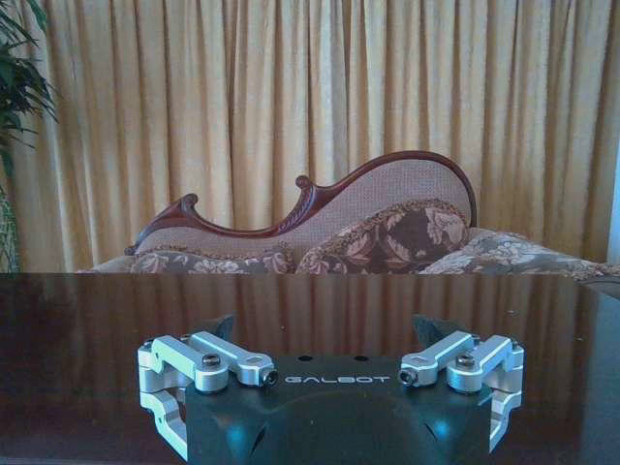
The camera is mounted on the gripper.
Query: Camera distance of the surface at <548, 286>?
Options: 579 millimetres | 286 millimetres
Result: 579 millimetres
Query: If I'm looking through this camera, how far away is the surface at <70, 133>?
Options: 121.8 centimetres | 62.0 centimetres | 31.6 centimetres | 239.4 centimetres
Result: 239.4 centimetres
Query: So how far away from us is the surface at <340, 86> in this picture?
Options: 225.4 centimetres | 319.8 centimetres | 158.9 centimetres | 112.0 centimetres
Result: 225.4 centimetres
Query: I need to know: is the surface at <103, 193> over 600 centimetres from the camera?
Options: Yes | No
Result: No
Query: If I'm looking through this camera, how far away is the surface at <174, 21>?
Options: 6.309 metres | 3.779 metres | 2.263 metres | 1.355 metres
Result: 2.263 metres
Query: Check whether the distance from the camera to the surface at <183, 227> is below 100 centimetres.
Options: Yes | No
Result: No
